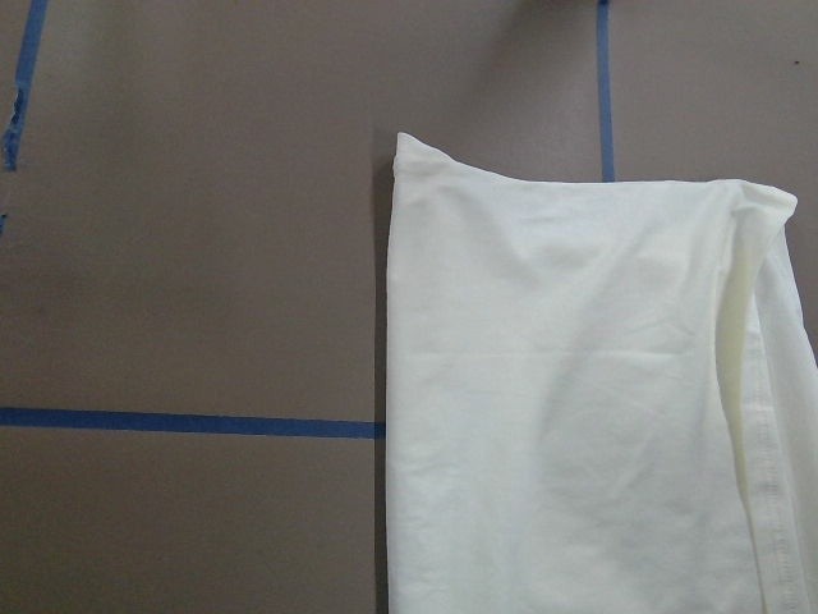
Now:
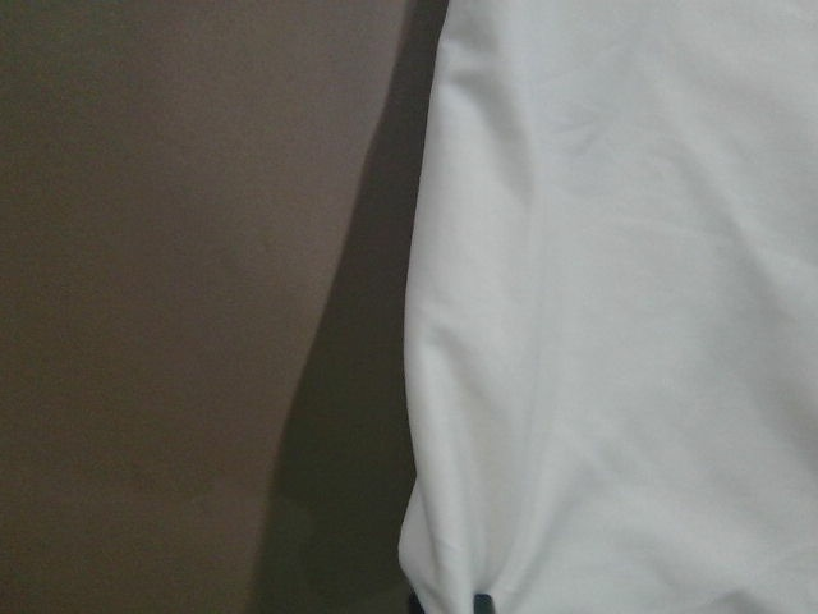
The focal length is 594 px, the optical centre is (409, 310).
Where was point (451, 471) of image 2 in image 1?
out of view
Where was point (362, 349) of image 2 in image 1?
out of view
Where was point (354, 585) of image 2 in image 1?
out of view
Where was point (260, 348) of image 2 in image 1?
out of view
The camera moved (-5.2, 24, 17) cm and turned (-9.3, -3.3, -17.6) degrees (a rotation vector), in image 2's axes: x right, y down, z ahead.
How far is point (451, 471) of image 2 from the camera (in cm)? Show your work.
Match in image 1: out of view, so can't triangulate
Estimated depth ≈ 16.5 cm
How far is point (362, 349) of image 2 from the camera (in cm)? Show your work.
Match in image 1: out of view, so can't triangulate
Estimated depth ≈ 19.3 cm
